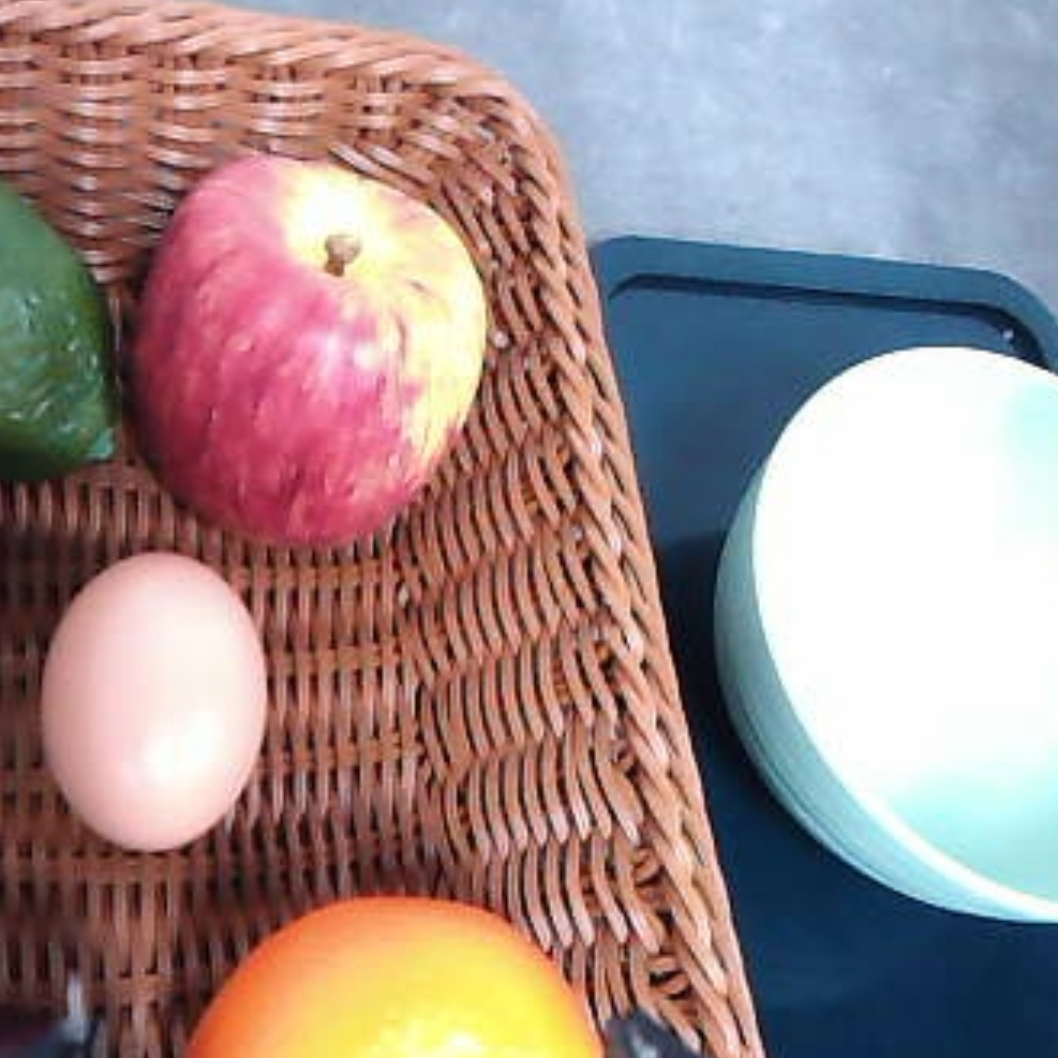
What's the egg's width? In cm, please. 4.3
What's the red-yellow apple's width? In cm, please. 6.8
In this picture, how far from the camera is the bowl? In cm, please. 38.7
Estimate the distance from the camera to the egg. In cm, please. 27.0
